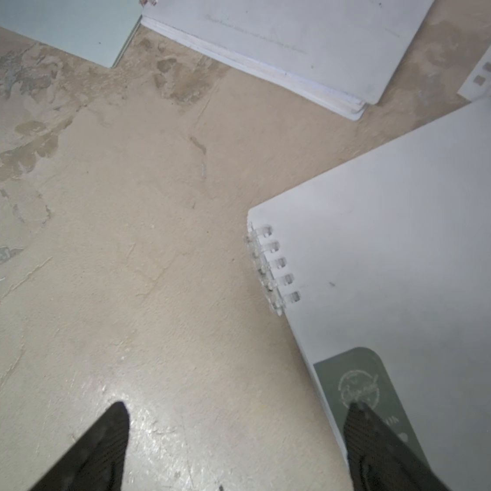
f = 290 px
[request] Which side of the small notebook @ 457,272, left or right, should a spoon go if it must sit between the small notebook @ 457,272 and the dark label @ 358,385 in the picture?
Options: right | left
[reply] left
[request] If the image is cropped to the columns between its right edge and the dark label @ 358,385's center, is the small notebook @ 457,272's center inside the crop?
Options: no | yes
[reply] yes
